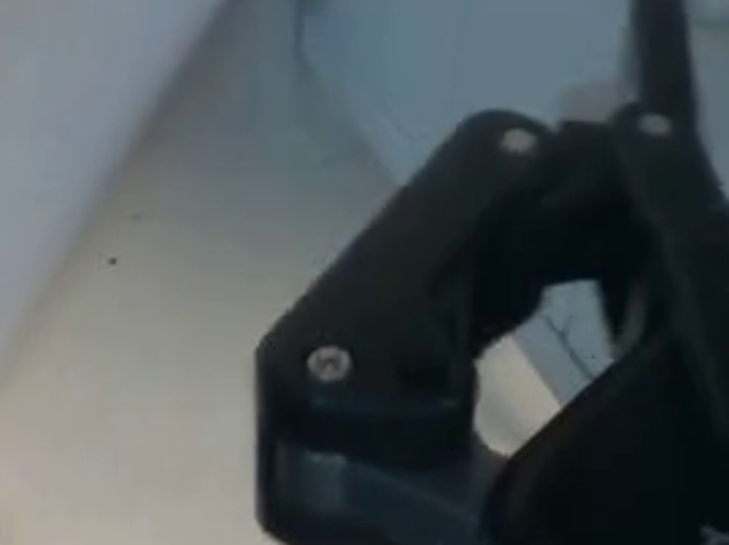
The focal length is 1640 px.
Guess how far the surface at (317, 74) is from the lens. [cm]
Estimated at 54.1 cm.
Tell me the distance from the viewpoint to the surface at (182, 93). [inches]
About 21.2 in.
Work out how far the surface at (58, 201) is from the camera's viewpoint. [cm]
Maybe 52.7 cm.
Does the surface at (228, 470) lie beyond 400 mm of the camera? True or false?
true
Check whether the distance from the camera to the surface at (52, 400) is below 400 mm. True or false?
false
